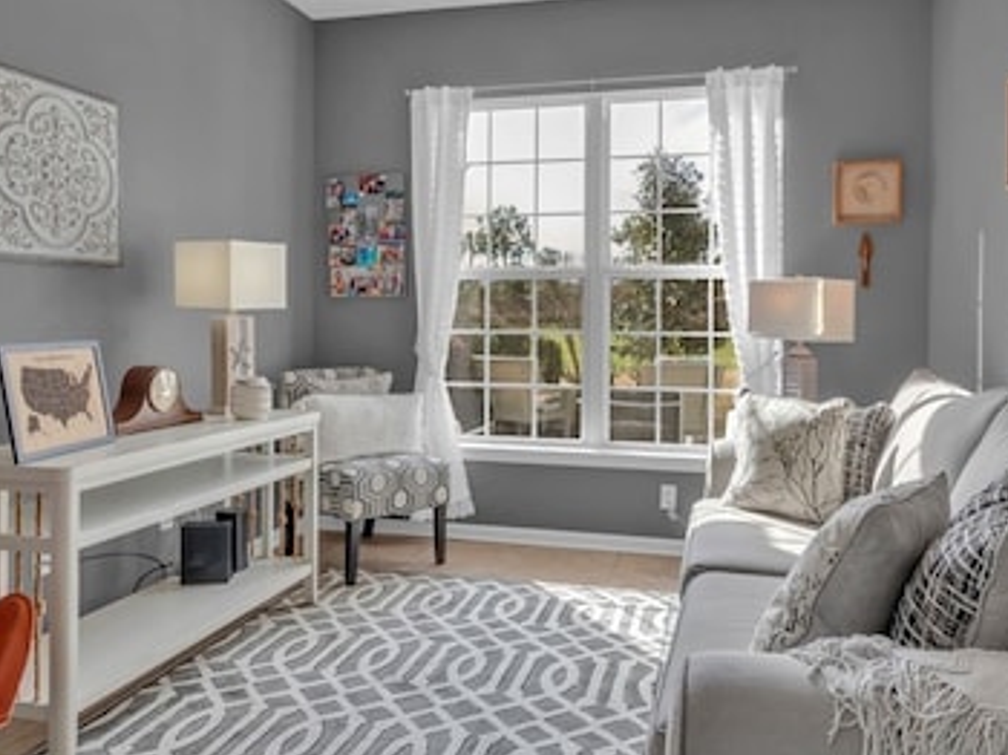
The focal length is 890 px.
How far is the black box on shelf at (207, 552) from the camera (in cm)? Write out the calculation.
Opposite edges: (206, 519), (206, 585)
Actual span ~ 23.6 cm
Apparent span = 585 - 519 = 66 px
Depth = focal length * actual span / apparent span = 890 * 23.6 / 66 = 318.2 cm
